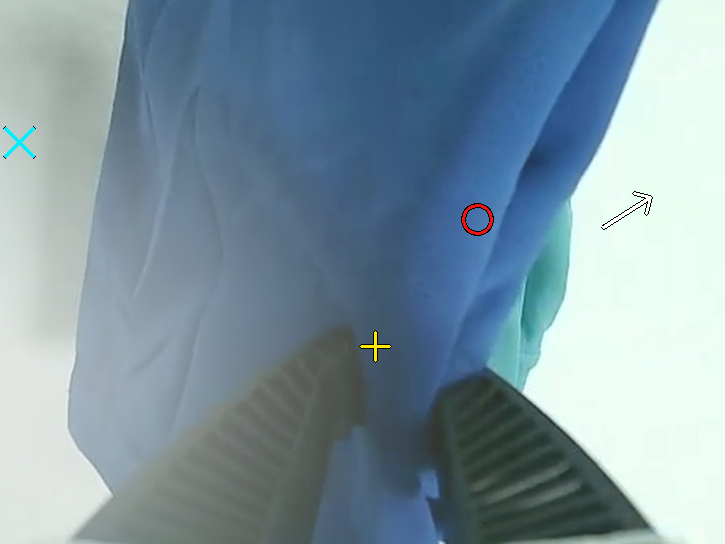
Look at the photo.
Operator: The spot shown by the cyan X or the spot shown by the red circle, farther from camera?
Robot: spot shown by the cyan X
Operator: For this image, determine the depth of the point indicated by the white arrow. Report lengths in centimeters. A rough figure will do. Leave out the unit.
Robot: 32
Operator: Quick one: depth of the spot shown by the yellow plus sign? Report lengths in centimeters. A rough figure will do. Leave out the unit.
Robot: 12
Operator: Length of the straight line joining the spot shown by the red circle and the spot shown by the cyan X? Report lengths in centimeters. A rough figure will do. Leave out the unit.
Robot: 19
